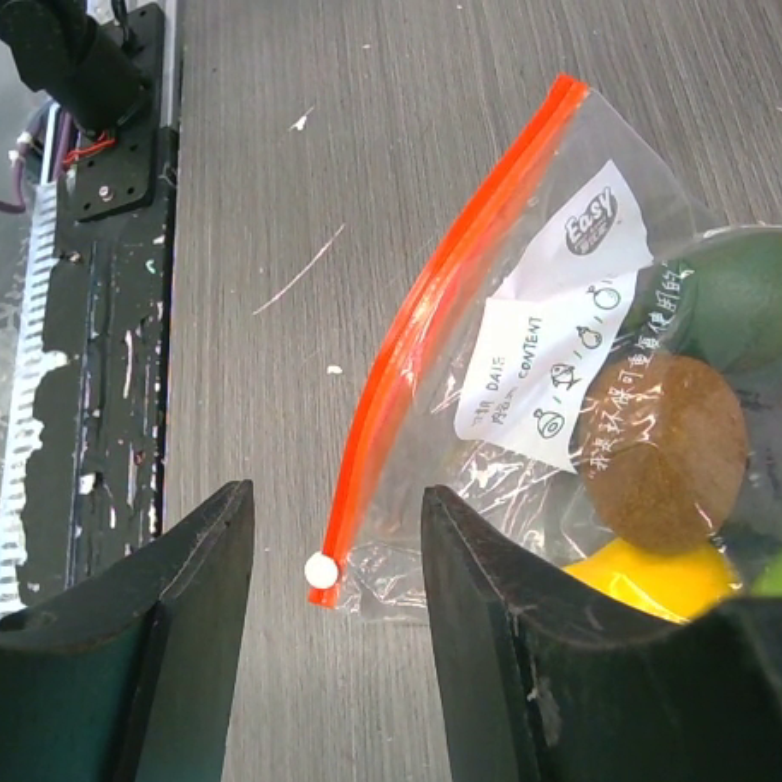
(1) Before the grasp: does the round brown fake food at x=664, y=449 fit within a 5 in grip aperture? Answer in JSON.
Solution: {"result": true}
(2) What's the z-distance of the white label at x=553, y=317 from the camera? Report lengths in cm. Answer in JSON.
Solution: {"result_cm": 24.2}
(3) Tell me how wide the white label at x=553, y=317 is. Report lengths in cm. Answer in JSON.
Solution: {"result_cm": 4.5}
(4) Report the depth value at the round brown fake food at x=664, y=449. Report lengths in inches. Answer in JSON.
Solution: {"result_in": 8.8}
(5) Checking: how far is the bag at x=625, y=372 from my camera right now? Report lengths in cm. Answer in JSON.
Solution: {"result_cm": 23.4}
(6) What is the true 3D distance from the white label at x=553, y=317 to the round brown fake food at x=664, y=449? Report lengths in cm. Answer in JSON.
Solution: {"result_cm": 5.9}
